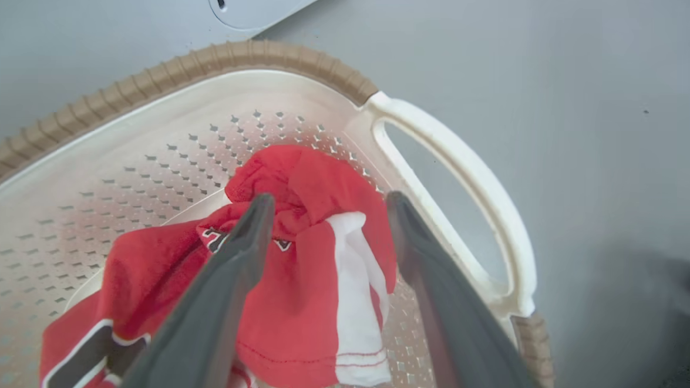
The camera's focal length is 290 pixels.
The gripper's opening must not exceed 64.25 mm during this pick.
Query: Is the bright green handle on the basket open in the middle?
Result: The handle is open in the middle, but it is white, not bright green.
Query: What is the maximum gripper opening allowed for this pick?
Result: The maximum gripper opening allowed is 64.25 mm.
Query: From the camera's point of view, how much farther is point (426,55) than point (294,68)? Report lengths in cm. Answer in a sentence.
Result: Depth difference is 17.4 centimeters.
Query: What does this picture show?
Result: Two dark gripper fingers reach over a pale perforated basket holding red fabric with white and black parts, on a grey surface.
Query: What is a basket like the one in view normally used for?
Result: Holding and carrying laundry
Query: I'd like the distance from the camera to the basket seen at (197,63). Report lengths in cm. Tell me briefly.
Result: Approximately 12.6 centimeters.
